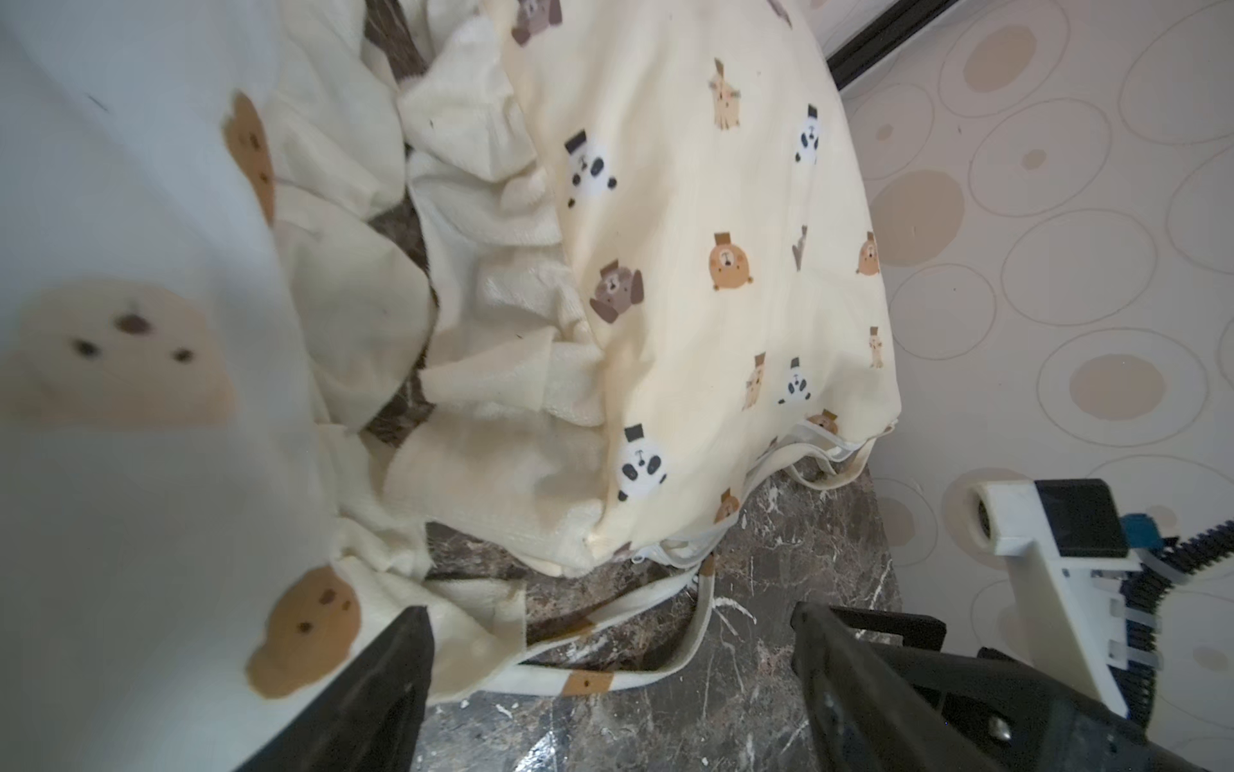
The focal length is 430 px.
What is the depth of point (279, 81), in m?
0.158
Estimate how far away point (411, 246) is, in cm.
21.6
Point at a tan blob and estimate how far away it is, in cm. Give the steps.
Location: (1116, 381)
Edges: (1117, 354), (1117, 420)
Size in the image = 420 - 354 = 66 px
Physical size ≈ 5.8 cm
Distance from the camera = focal length · physical size / size in the image = 430 · 5.8 / 66 = 37.8 cm
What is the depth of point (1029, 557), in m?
0.192
